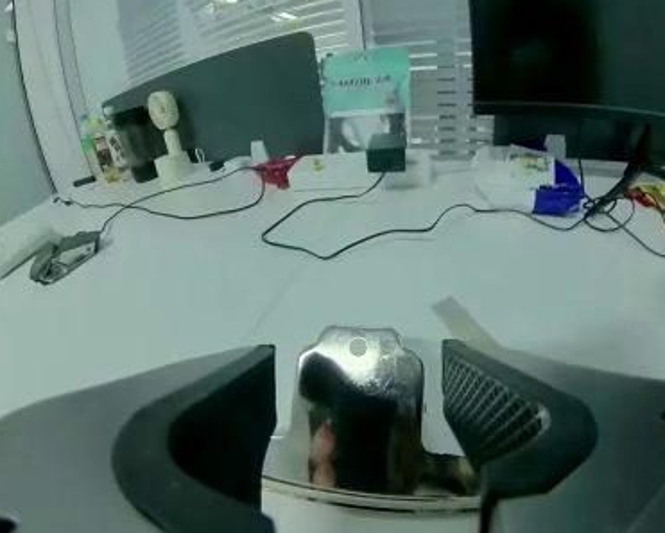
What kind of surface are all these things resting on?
They are resting on a smooth white tabletop.
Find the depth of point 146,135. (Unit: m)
0.571
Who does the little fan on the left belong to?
I can't tell from the photo who owns the fan.
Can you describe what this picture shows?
A gripper's two dark jaws reach toward a shiny metallic object on a white table, with cables, a small fan, packets and a monitor further back.
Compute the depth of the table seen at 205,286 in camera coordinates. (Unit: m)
0.244
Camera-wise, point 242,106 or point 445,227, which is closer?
point 445,227
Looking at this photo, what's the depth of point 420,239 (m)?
0.250
